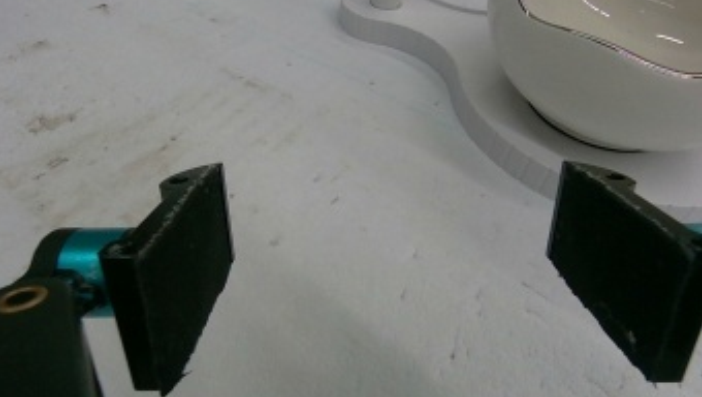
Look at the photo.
(1) Camera distance of the bowl at [639, 60], in m?
Solution: About 0.149m.
(2) Which is at less depth: the surface at [186, 282] or the surface at [318, 302]?
Solution: Going with the surface at [186, 282].
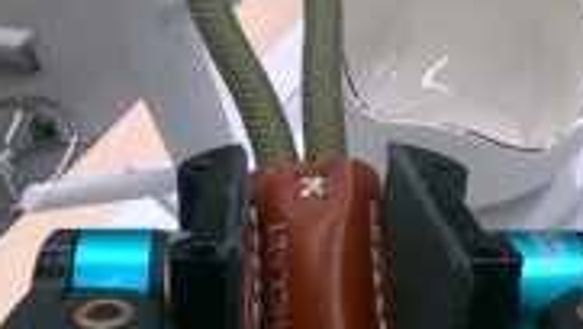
(3) Camera distance of the brown leather keychain at [307, 282], in m?
Solution: About 0.097m.
(4) Which is at less depth: the surface at [533, 214] or the surface at [107, 320]?
Solution: Going with the surface at [107, 320].
